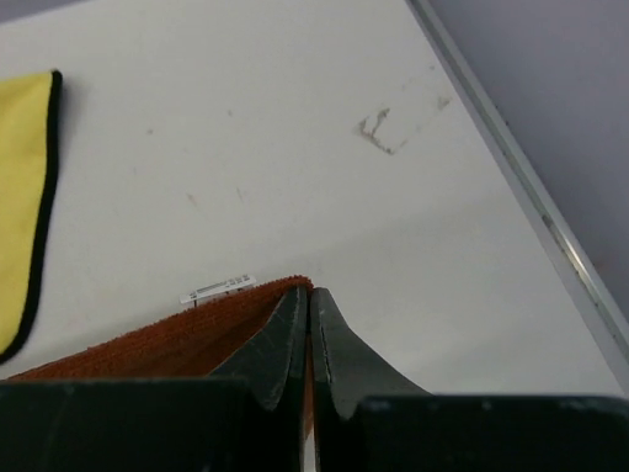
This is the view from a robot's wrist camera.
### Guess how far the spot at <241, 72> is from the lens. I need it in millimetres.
470 millimetres

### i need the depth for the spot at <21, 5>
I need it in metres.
0.511 metres

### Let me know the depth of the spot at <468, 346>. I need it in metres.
0.368 metres

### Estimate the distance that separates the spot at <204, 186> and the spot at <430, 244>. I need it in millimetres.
199 millimetres

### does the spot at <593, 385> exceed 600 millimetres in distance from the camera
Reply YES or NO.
NO

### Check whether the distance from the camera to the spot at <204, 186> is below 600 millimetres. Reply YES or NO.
YES

